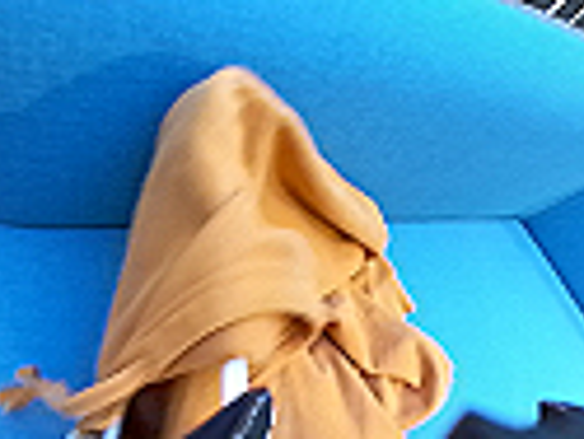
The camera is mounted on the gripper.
Operator: How do the spot at pixel (25,142) and the spot at pixel (2,63) compare, which is closer to the camera?
Robot: Of the spot at pixel (25,142) and the spot at pixel (2,63), nearest the camera position is the spot at pixel (2,63).
Operator: between the spot at pixel (352,361) and the spot at pixel (436,63) which is further from camera
Robot: Given the spot at pixel (352,361) and the spot at pixel (436,63), the farther one from the lens is the spot at pixel (352,361).
Operator: Estimate the distance from the camera to the spot at pixel (408,296). Measure in millimetres. Roughly is fine.
Robot: The spot at pixel (408,296) appears at a camera distance of 593mm.
Operator: distance from camera to the spot at pixel (320,133)? Measure in millimetres. Roughly is fine.
Robot: From where the picture was taken, the spot at pixel (320,133) is about 401mm away.
Operator: Give me the range from the camera to the spot at pixel (371,296). Measure in millimetres. Roughly is fine.
Robot: The spot at pixel (371,296) appears at a camera distance of 510mm.
